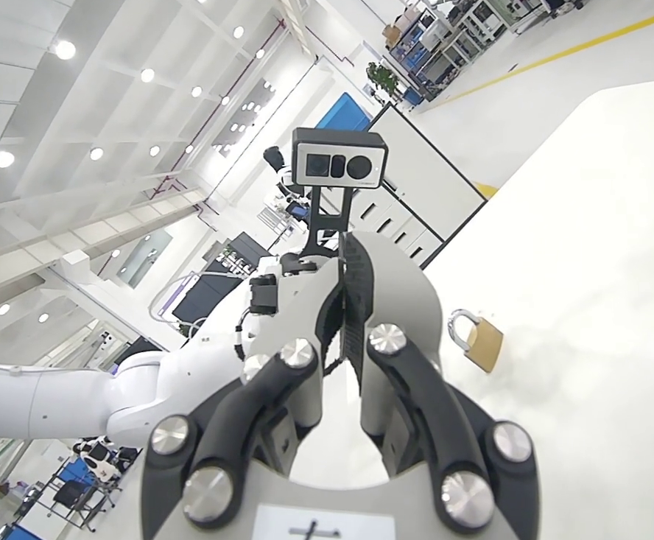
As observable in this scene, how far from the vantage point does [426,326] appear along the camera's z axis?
0.334 feet

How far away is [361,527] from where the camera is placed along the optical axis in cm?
6.4

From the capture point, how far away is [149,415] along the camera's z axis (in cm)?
44.5

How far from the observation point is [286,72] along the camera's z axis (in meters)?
6.444

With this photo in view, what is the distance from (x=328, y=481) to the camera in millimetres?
448
